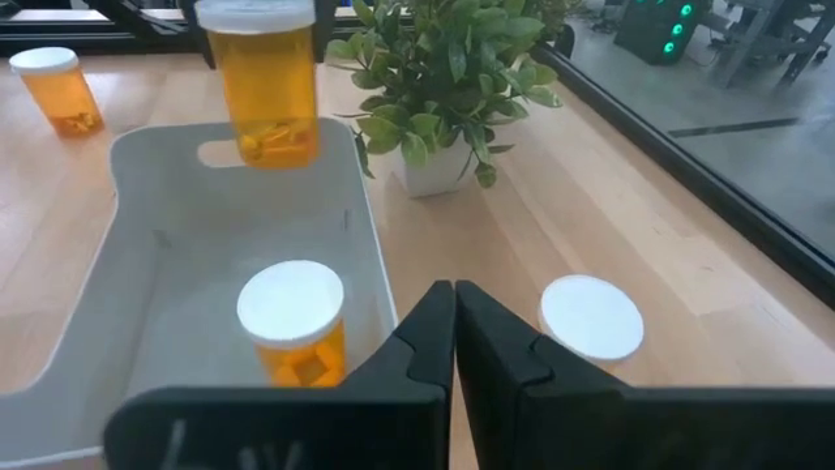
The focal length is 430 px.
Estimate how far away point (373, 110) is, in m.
0.28
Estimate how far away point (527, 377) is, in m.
0.06
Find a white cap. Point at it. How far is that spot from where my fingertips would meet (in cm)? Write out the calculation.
Where the fingertips would meet: at (458, 309), depth ≈ 10.9 cm
White cap: at (291, 295), depth ≈ 19.1 cm
Ahead = object depth - fingertip depth = 19.1 - 10.9 = 8.2 cm
Right of the fingertips ≈ -6.7 cm
Down from the fingertips ≈ 0.8 cm
Total distance = √(ahead² + right² + down²) = √(8.2² + (-6.7)² + 0.8²) = 10.6 cm
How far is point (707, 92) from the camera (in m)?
2.99
